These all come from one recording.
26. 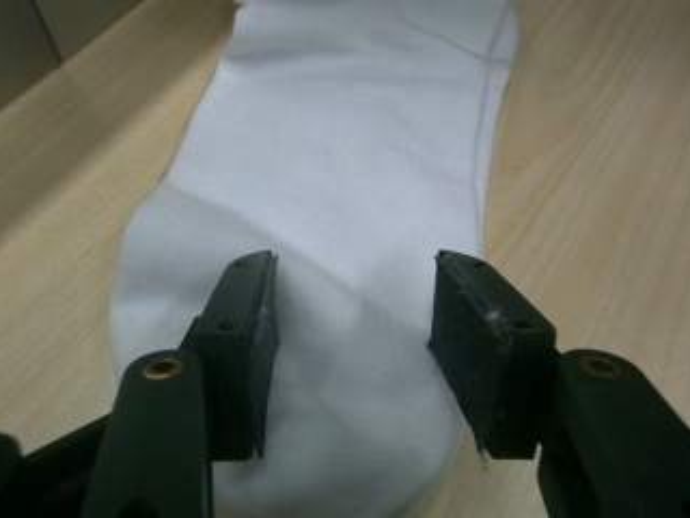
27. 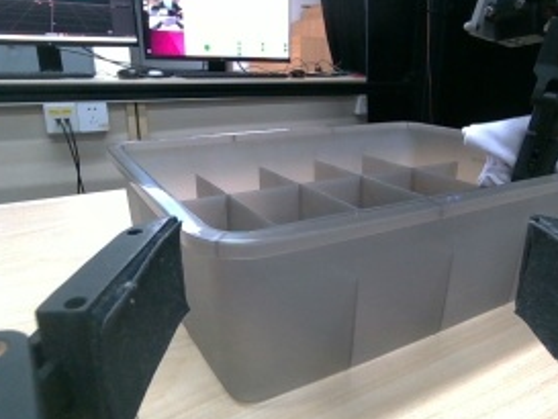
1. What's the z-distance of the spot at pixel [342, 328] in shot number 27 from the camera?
7.6 inches.
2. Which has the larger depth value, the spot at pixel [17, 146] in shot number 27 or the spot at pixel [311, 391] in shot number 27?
The spot at pixel [17, 146] in shot number 27.
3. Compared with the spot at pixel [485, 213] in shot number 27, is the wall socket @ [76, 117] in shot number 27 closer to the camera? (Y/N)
N.
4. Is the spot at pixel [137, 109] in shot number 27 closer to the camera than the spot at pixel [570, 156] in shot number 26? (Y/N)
N.
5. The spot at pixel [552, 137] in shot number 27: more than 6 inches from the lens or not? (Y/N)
Y.
